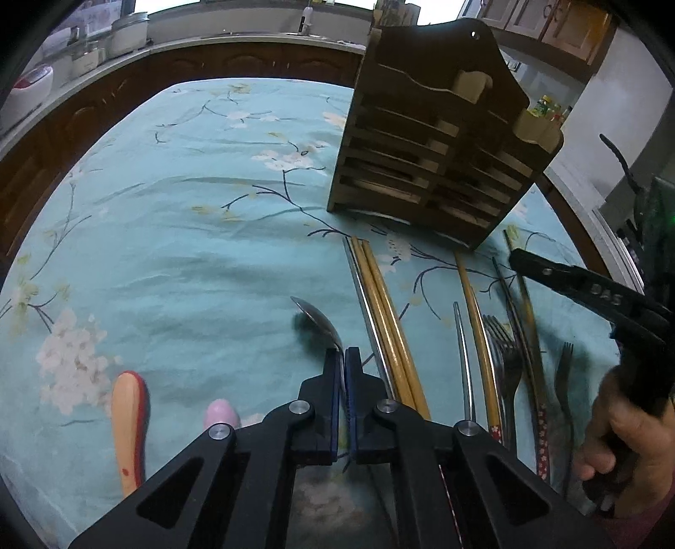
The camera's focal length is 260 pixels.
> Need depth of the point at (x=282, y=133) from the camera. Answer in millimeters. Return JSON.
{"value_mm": 243}
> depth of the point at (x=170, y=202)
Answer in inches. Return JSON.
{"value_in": 6.2}
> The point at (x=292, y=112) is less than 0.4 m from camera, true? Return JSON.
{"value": true}
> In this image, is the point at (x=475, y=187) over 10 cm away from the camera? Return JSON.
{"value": true}
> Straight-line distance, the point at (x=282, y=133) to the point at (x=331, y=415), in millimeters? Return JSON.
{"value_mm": 273}
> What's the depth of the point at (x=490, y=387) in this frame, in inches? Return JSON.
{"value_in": 5.7}
